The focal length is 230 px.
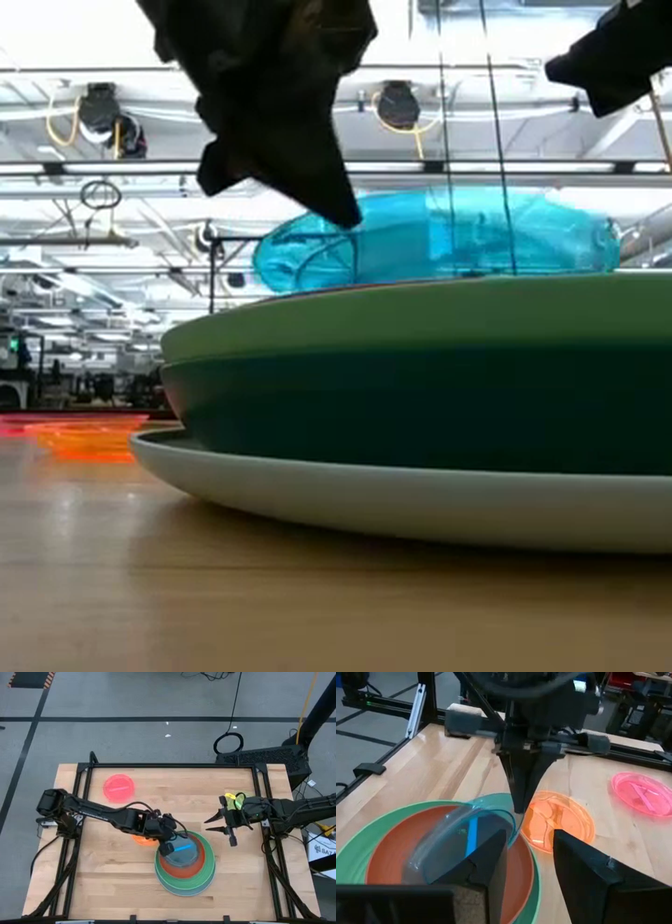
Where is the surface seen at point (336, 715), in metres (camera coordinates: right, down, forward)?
(-1.787, -0.877, 2.426)

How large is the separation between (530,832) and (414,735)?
42.4 centimetres

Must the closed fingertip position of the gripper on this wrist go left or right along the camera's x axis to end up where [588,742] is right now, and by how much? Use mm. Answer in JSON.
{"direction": "right", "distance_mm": 81}

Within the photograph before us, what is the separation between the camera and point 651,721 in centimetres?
252.1

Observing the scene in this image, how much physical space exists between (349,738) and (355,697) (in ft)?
5.721

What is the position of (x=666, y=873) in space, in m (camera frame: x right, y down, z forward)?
(0.271, 0.126, 0.371)

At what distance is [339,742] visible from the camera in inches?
80.69

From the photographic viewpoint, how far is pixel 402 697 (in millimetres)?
2995

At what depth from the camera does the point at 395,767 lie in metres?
0.502

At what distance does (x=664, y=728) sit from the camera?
2622 mm

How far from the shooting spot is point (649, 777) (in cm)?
59.5

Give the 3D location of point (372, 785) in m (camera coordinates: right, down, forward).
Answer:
(-0.260, -0.024, 0.451)

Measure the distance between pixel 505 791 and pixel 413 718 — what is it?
1.120 feet

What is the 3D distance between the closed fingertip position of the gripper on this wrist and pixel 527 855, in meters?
0.205

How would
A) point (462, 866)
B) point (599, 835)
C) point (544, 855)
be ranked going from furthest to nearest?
point (599, 835)
point (544, 855)
point (462, 866)

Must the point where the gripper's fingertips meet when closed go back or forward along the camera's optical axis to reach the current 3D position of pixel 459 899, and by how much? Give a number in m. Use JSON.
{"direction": "back", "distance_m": 0.072}

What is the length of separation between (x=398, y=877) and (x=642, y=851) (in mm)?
397

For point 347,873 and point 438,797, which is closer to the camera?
point 347,873

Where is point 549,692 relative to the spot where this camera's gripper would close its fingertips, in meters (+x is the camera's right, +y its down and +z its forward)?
(0.025, -0.105, 0.075)

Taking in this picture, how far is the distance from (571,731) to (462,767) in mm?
330

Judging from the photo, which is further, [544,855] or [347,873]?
[544,855]

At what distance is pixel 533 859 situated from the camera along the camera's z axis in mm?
304

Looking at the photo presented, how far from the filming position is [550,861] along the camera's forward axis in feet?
1.194

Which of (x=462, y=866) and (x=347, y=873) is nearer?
(x=462, y=866)

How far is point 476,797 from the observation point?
1.513ft

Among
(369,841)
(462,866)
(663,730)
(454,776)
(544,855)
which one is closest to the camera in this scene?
(462,866)

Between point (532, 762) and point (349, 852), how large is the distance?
25.6cm
